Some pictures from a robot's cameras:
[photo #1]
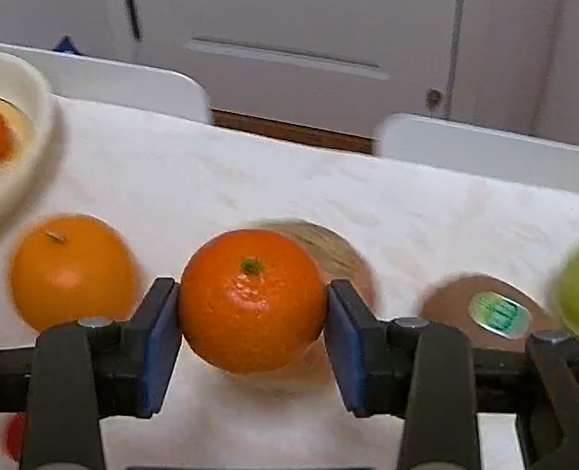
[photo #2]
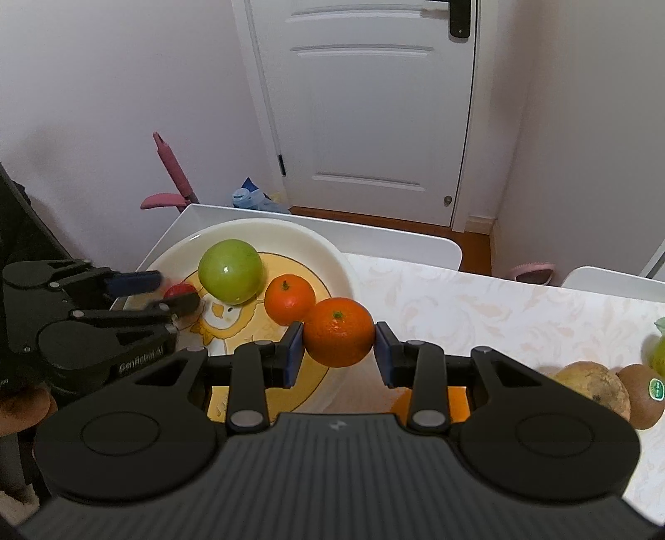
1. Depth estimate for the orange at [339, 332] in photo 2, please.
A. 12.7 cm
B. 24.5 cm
A
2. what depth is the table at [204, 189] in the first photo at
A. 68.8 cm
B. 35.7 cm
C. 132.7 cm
B
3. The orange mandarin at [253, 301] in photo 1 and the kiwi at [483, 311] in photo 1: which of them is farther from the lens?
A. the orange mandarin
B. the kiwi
B
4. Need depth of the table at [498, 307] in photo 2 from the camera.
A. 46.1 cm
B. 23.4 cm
B
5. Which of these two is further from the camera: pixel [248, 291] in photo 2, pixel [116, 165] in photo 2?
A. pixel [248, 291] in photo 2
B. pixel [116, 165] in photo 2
B
